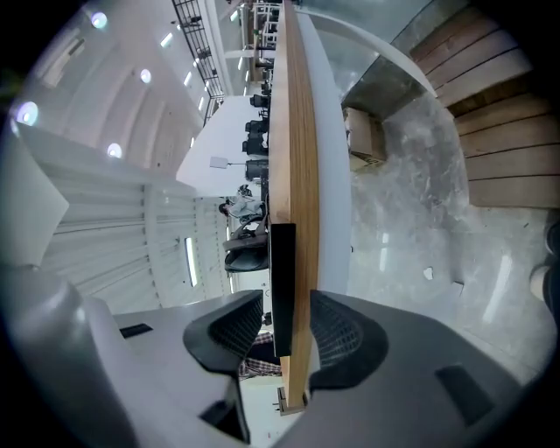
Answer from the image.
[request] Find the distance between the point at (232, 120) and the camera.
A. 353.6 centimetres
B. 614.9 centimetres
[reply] A. 353.6 centimetres
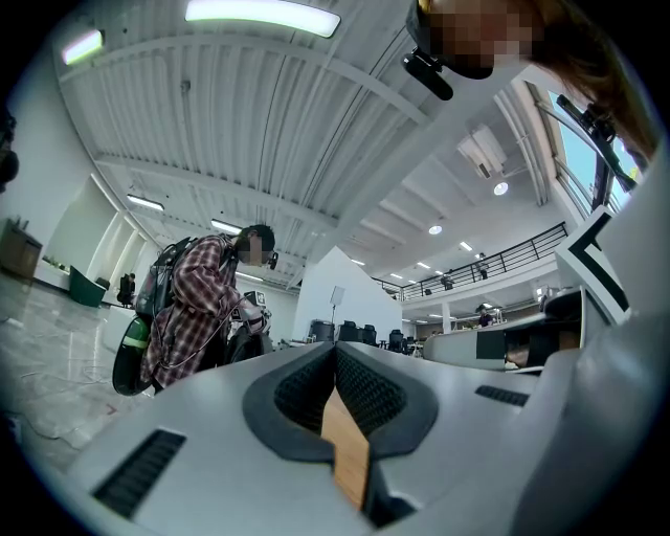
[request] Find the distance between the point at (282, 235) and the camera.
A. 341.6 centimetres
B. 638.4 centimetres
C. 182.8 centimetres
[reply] A. 341.6 centimetres
